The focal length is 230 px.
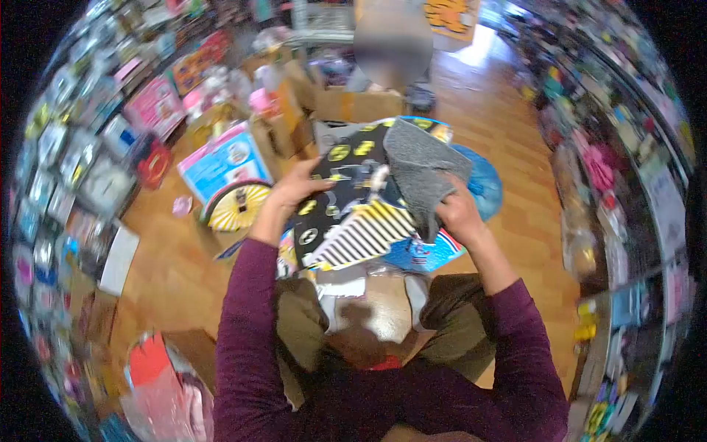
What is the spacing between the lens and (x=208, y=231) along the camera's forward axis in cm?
81.1

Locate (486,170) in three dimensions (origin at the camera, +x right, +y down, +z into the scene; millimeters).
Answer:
(600, -249, 905)

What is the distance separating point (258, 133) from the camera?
813 millimetres

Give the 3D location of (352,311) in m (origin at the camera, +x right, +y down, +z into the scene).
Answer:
(-0.015, 0.317, 0.788)

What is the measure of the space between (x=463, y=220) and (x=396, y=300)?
552mm

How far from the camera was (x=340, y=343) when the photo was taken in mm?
716

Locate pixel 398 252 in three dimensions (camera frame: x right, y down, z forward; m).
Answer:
(0.164, 0.110, 0.877)

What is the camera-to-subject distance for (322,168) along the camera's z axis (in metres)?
0.387

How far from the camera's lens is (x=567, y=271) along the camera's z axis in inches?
29.76

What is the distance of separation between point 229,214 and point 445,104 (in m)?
1.417

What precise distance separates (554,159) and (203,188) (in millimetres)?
1883

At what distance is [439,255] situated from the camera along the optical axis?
0.844m

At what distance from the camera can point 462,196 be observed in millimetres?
334

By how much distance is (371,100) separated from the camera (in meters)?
0.838

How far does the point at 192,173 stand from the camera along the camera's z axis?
666mm

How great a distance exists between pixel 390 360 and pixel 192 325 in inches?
36.03

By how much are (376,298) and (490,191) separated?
2.143 feet
